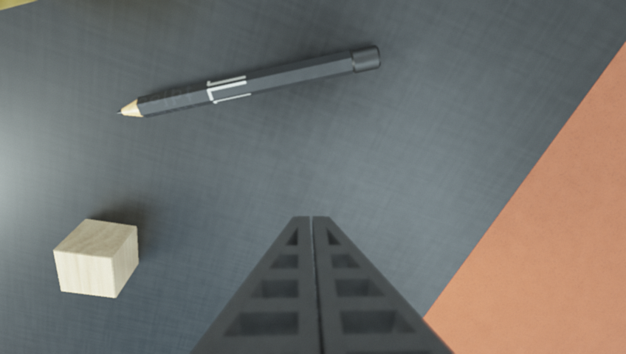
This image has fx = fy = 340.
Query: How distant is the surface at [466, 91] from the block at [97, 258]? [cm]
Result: roughly 19.5 cm
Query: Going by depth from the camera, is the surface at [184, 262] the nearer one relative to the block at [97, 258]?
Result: no
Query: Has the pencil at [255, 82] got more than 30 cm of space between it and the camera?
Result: no
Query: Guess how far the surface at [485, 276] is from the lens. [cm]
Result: roughly 122.5 cm
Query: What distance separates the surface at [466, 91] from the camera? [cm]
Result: roughly 15.8 cm
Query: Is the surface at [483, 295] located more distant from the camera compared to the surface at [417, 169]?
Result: yes
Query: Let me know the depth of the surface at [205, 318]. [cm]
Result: roughly 22.5 cm
